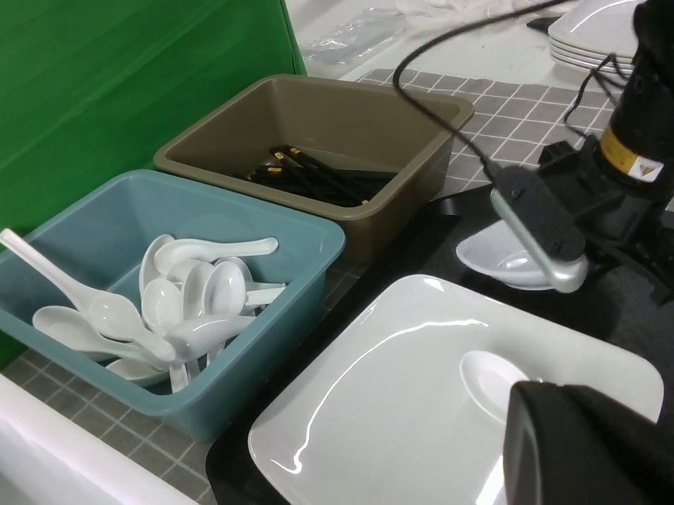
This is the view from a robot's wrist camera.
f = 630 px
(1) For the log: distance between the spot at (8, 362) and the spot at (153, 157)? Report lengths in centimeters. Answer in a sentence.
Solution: The segment joining the spot at (8, 362) and the spot at (153, 157) has a length of 27cm.
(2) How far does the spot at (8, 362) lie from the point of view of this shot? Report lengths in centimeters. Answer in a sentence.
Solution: Relative to the camera, the spot at (8, 362) sits at a depth of 64cm.
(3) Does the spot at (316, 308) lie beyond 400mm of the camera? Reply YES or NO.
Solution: YES
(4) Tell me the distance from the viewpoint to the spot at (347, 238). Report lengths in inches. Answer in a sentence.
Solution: The spot at (347, 238) is at a depth of 24in.
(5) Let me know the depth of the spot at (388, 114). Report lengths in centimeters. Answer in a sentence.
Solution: The spot at (388, 114) appears at a camera distance of 75cm.
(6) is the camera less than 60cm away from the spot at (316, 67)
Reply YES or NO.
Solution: NO
